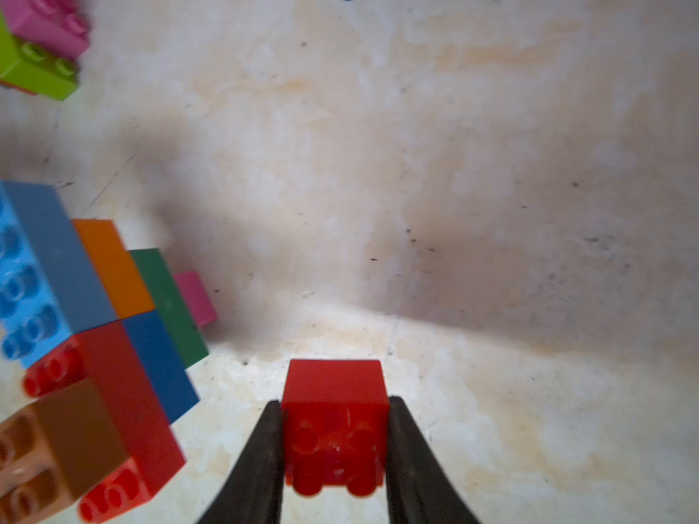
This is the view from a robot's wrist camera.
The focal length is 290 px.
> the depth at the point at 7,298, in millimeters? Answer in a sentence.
Looking through the camera, the point at 7,298 is about 105 mm away.
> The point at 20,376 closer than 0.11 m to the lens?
no
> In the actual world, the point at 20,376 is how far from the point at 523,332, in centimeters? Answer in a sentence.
The vector from the point at 20,376 to the point at 523,332 has a length of 34.5 cm.
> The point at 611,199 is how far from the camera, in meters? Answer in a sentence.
The point at 611,199 lies at roughly 0.141 m from the camera.
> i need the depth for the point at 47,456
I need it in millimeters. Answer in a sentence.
The camera is separated from the point at 47,456 by 88 mm.
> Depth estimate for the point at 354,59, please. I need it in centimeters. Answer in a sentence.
The distance between the lens and the point at 354,59 is 15.4 cm.
